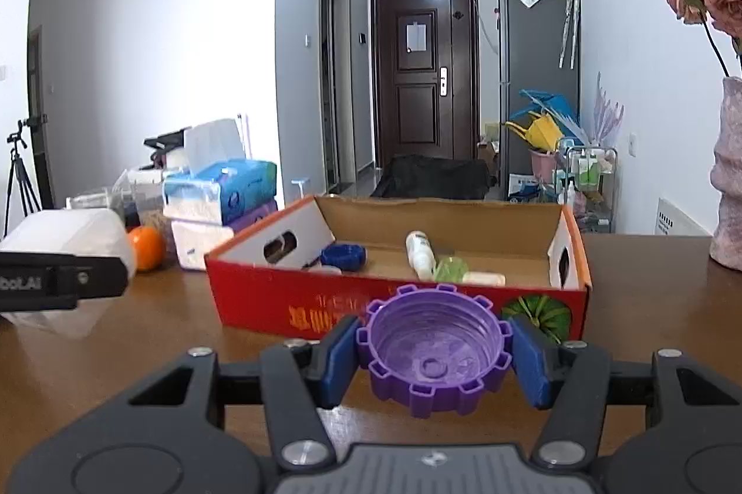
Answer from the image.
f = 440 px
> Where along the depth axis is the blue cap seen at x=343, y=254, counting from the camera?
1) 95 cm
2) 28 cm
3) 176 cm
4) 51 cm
4
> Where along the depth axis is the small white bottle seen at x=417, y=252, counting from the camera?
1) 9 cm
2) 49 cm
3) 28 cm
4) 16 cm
2
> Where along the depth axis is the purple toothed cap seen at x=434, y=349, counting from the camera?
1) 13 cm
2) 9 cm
1
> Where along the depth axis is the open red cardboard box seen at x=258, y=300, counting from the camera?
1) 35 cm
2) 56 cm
1
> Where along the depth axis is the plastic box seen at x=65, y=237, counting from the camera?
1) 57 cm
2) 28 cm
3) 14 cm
3
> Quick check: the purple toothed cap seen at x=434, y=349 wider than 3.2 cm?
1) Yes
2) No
1
